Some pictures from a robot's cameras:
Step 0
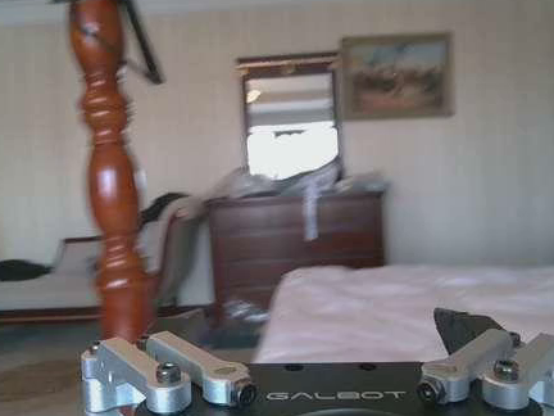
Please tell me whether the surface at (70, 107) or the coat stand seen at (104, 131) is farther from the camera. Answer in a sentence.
Of the surface at (70, 107) and the coat stand seen at (104, 131), the one farther from the camera is the surface at (70, 107).
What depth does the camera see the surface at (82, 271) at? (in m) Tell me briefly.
The surface at (82, 271) sits 3.68 m from the camera.
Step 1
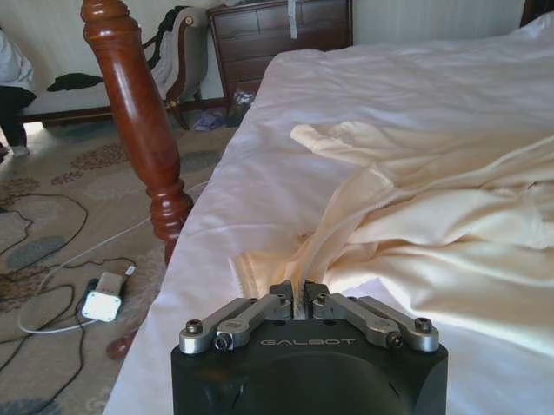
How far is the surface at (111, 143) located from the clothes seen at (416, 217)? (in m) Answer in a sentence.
In the real scene, the surface at (111, 143) and the clothes seen at (416, 217) are separated by 3.07 m, point to point.
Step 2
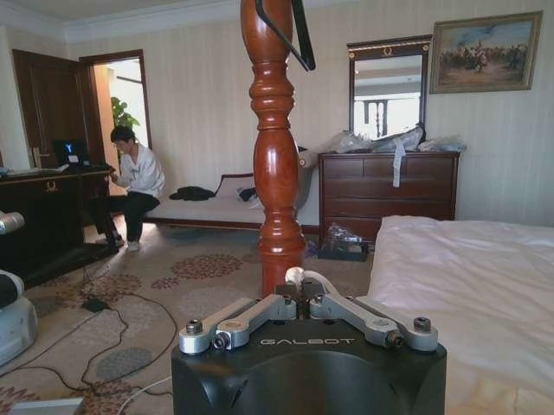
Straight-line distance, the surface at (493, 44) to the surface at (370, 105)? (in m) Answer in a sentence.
The 3D distance between the surface at (493, 44) and the surface at (370, 105) comes to 1.13 m.
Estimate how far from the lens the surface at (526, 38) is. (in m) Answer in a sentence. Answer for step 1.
The distance between the camera and the surface at (526, 38) comes out to 1.36 m.
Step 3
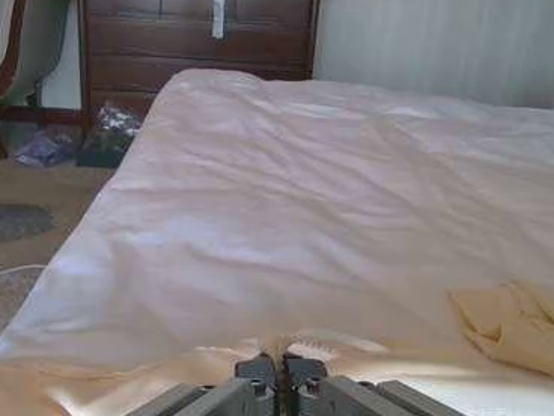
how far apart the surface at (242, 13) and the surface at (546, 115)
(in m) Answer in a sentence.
The surface at (546, 115) lies at a distance from the surface at (242, 13) of about 1.73 m.
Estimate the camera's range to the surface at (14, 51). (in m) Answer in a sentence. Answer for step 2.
From where the picture was taken, the surface at (14, 51) is about 3.45 m away.
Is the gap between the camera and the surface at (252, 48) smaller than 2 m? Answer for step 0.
Nope
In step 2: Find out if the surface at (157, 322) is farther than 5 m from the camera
Nope
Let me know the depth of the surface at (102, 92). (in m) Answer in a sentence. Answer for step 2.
The photo places the surface at (102, 92) at a depth of 4.39 m.
